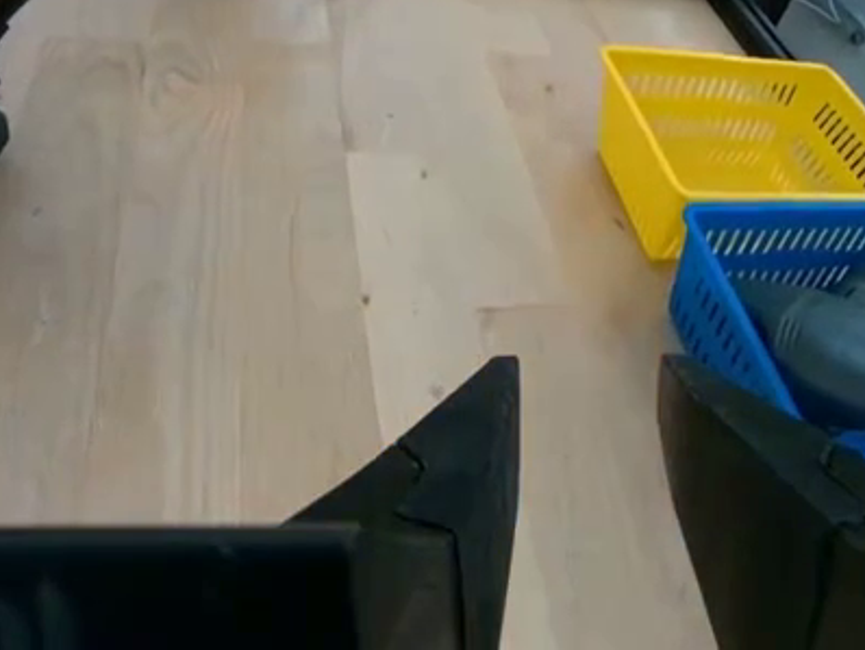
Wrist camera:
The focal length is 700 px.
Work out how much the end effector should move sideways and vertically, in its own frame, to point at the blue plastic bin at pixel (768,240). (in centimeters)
10.2 cm right; 4.6 cm down
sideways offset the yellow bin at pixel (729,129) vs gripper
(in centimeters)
11.4 cm right
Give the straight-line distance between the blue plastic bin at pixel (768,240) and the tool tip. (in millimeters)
233 mm
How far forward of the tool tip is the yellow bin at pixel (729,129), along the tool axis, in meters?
0.323 m
